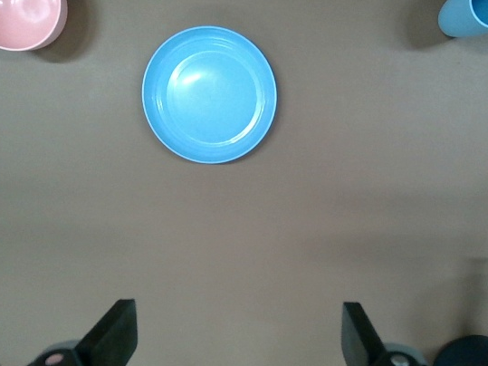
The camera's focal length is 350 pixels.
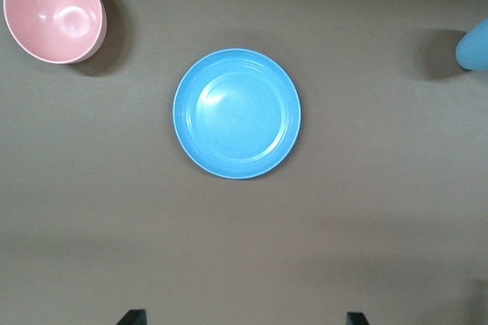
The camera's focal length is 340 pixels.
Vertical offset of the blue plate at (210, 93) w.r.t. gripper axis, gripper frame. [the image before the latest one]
Up 15.1 centimetres
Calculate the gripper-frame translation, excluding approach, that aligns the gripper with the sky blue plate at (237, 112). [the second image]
Left 4.2 centimetres; up 14.9 centimetres
